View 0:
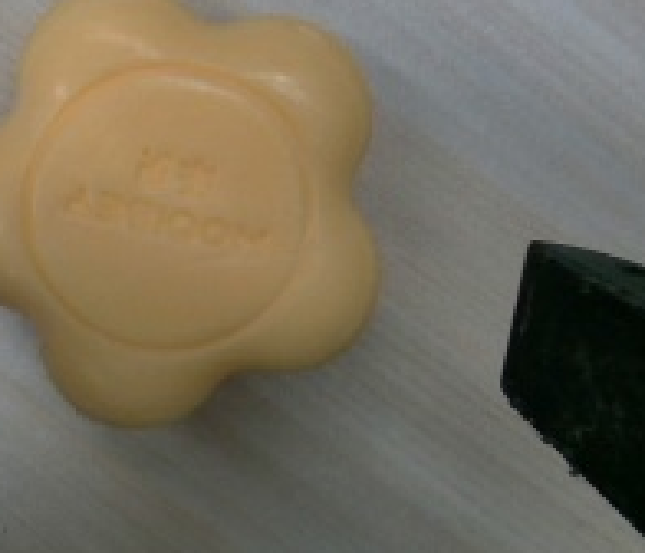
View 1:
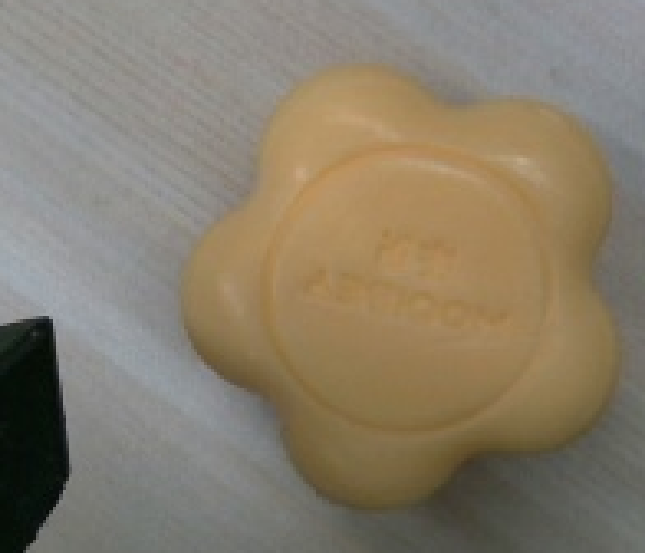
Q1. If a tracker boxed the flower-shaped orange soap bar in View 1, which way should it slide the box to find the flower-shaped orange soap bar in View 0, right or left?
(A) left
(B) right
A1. A

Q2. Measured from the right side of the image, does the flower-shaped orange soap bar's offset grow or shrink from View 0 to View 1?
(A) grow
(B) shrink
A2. B

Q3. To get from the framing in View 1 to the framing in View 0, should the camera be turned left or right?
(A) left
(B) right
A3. B

